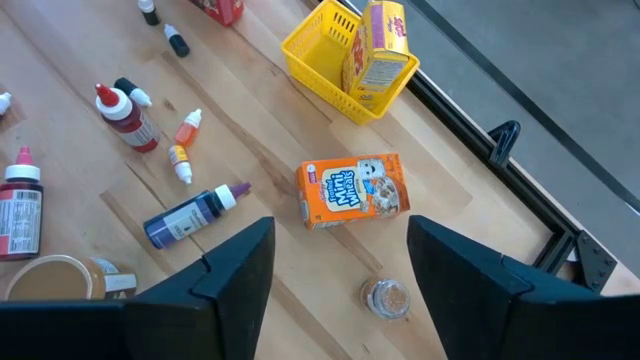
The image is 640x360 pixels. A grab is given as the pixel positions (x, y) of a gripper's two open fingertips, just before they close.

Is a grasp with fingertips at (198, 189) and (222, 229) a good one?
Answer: Yes

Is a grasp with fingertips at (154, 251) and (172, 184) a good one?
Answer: No

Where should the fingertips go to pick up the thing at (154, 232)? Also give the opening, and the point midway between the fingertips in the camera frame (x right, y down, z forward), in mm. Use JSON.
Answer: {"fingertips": [[193, 192], [216, 232]], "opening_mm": 54, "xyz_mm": [-130, 41, 374]}

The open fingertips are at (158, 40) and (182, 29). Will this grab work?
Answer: Yes

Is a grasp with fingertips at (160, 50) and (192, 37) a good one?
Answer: Yes

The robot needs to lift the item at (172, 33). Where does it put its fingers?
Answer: [[163, 49], [188, 37]]

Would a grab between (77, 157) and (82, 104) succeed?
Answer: No

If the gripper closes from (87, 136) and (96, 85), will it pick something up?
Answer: No

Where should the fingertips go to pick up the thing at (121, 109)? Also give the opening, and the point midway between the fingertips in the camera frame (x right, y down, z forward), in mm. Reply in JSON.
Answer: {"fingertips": [[95, 113], [141, 106]], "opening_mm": 42, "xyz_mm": [-196, -66, 317]}

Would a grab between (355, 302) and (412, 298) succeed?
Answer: Yes

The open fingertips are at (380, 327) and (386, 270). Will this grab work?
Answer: Yes

